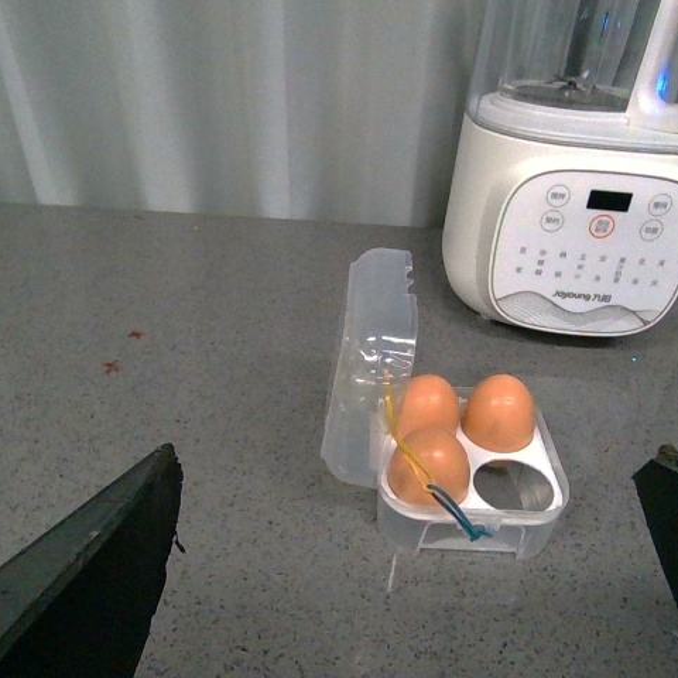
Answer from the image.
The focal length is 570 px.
[request] If the gripper were to line up with the box located at (530, 516), would it shift left or right? Answer in a sentence.
[reply] To line up with the box located at (530, 516), the gripper must shift right.
[request] Say the depth of the box located at (530, 516). Roughly is fine. Answer in a sentence.
[reply] Relative to the camera, the box located at (530, 516) sits at a depth of 28cm.
[request] Measure how far the box located at (530, 516) sits above or below the gripper's centerline in the wrist view. Roughly is fine. Answer in a sentence.
[reply] In the eye-in-hand camera, the up/down gap between the gripper's aim and the box located at (530, 516) is 14cm down.
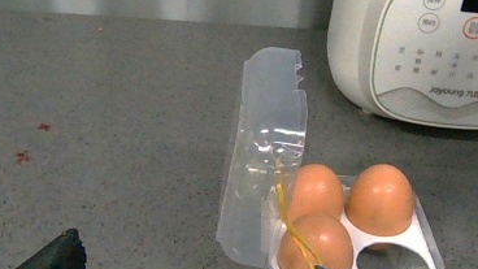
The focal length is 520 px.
[request] If the gripper were to line up with the box located at (359, 241), would it shift left or right? Answer in a sentence.
[reply] To line up with the box located at (359, 241), the gripper must shift right.
[request] Say the depth of the box located at (359, 241). Roughly is fine. Answer in a sentence.
[reply] Relative to the camera, the box located at (359, 241) sits at a depth of 31cm.
